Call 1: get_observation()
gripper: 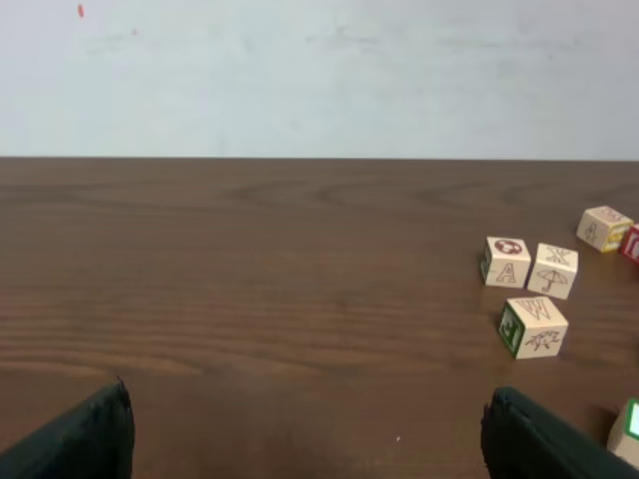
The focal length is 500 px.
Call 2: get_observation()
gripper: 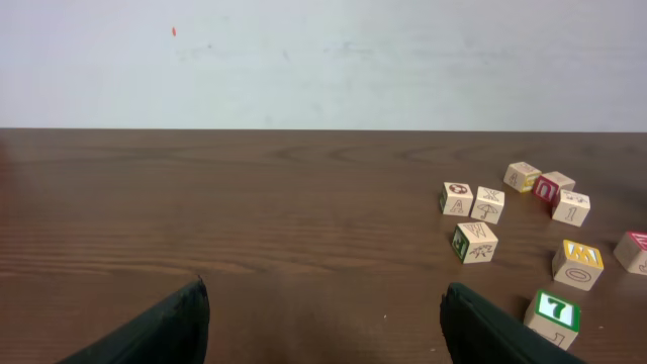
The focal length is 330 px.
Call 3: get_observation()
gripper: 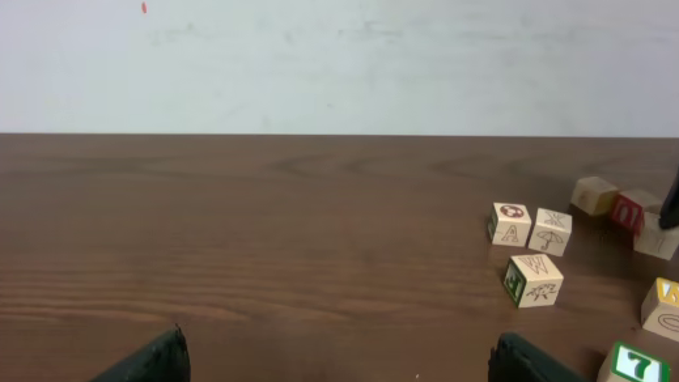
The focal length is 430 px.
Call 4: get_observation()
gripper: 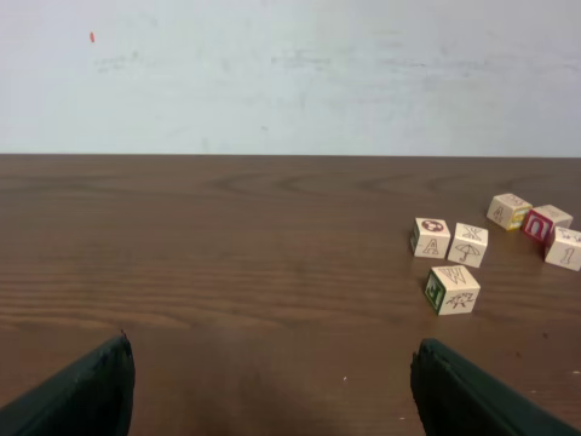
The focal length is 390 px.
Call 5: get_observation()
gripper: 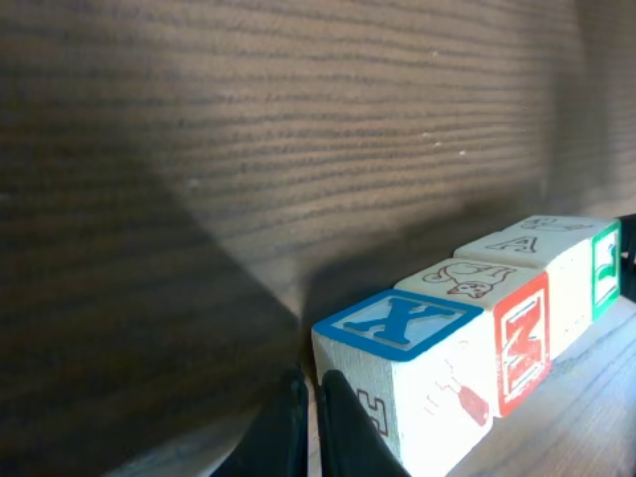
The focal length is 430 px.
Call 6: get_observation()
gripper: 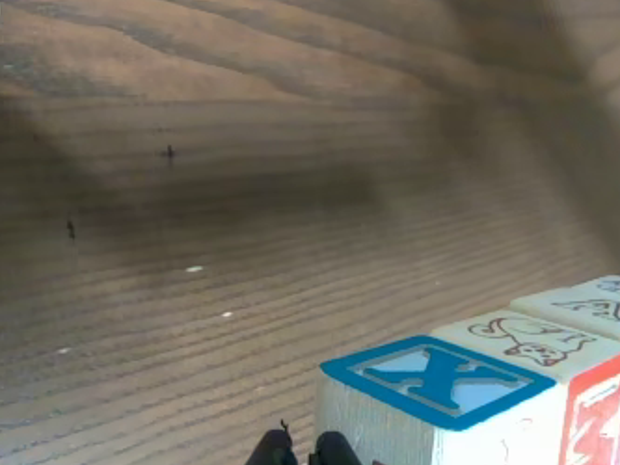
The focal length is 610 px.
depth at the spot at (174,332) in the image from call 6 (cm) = 17.6
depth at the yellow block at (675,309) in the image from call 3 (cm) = 29.6
